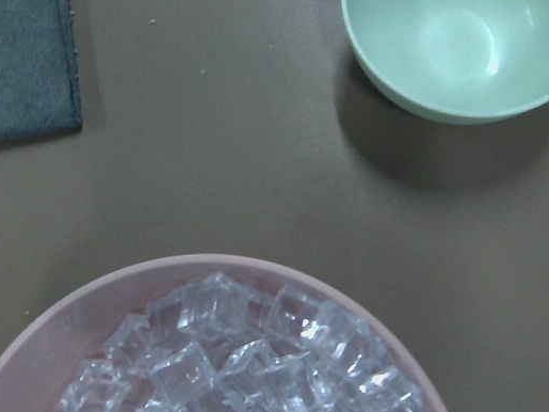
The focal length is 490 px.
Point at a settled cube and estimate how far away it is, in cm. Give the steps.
Position in the image: (184, 374)
Edges: (159, 391), (208, 359)
Span in pixels = sqrt((208 - 159)**2 + (391 - 359)**2) = 59 px
True span ~ 2.7 cm
Distance from the camera = focal length * true span / span in pixels = 490 * 2.7 / 59 = 22.4 cm
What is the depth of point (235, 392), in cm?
21.7
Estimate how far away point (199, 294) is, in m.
0.209
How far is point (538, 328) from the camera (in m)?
0.275
